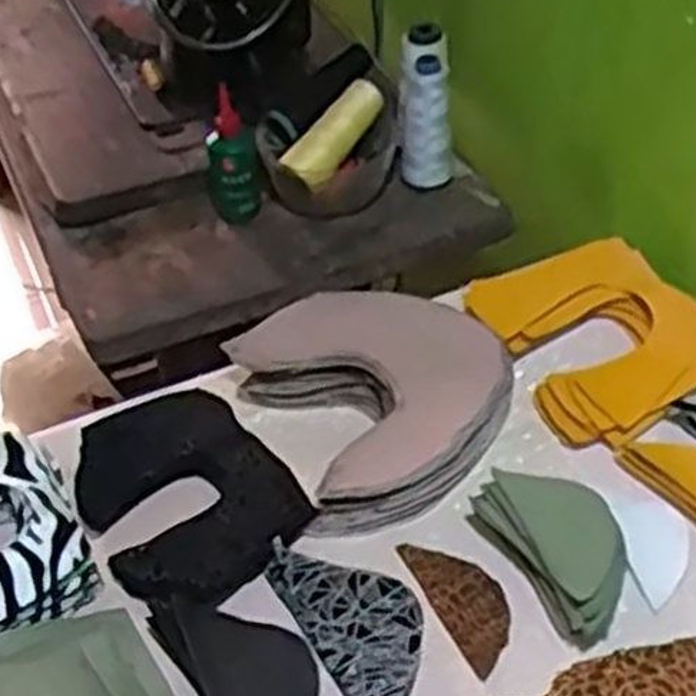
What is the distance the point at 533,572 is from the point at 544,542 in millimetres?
20

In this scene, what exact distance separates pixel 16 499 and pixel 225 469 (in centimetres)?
14.0

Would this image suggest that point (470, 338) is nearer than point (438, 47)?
Yes

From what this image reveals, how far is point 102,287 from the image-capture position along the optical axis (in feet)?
3.090

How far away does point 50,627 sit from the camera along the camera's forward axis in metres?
0.633

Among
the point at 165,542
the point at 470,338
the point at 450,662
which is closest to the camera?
the point at 450,662

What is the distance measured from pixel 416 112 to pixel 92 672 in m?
0.559

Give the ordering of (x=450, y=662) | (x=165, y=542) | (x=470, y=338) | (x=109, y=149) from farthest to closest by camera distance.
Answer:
1. (x=109, y=149)
2. (x=470, y=338)
3. (x=165, y=542)
4. (x=450, y=662)

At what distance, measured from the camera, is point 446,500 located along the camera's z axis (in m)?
0.735

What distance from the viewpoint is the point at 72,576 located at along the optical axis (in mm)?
678

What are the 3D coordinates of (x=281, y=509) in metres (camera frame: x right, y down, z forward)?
(-0.044, 0.107, 0.722)

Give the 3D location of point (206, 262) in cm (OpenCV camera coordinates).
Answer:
(-12.2, -7.2, 95.3)

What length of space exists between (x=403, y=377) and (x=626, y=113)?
28.7cm

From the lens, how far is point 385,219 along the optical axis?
996 millimetres

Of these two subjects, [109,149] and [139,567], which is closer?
[139,567]

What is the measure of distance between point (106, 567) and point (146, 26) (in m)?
0.733

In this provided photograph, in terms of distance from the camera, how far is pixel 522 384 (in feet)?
2.683

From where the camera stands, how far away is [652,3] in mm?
830

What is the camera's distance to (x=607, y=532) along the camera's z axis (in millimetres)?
652

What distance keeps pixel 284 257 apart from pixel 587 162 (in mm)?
263

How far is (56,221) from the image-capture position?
3.311ft

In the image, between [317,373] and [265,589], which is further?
[317,373]

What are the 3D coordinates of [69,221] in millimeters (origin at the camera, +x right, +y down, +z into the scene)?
(-253, -114, 1005)
